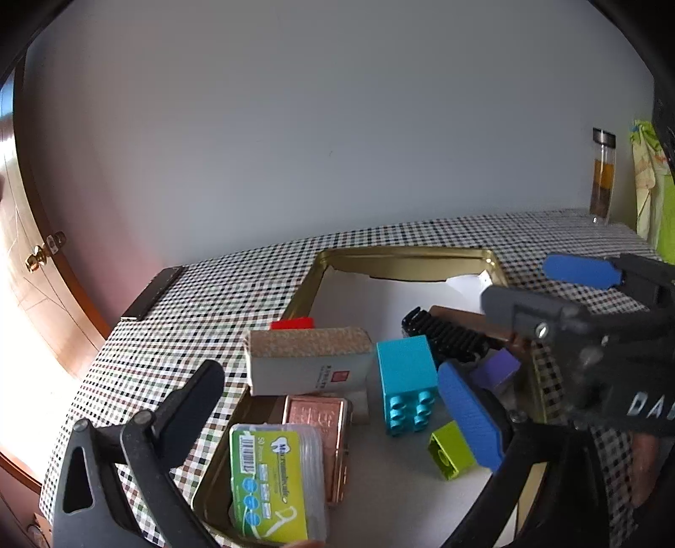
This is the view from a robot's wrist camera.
Depth-wise, which is further back, the surface at [416, 359] or the surface at [171, 189]? Answer: The surface at [171, 189] is deeper.
Depth-wise, which is further back, the surface at [417, 333] or the surface at [250, 244]? Answer: The surface at [250, 244] is deeper.
Depth-wise, which is further back, the surface at [206, 164] or the surface at [464, 118]? Answer: The surface at [206, 164] is deeper.
What's the camera's distance to the surface at [215, 151] (mm)? No need to be exact. Answer: It's roughly 373 mm from the lens.
What is the direct line distance between the surface at [464, 118] and the surface at [206, 164] (mm)? No need to be exact. Answer: Straight line: 452 mm.
